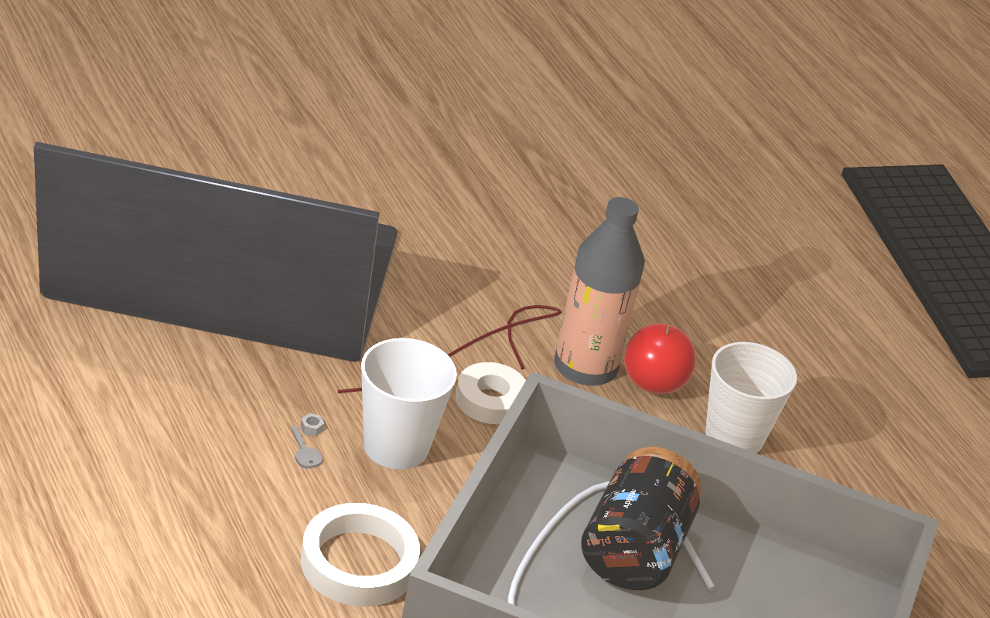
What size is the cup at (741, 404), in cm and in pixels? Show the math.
Actual size ≈ 10.2 cm
Edge pixels: (727, 443), (763, 345)
Size in the image = √((763 − 727)² + (443 − 345)²) = 104 px
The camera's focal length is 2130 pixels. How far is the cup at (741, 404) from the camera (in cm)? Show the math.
Depth = focal length × actual size ÷ size in the image = 2130 × 10.2 ÷ 104 = 208.9 cm
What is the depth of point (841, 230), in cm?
239.9
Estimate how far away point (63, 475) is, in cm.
191.8
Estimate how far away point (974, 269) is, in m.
2.349
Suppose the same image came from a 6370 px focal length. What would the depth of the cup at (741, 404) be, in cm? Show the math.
Depth = focal length × actual size ÷ size in the image = 6370 × 10.2 ÷ 104 = 624.7 cm
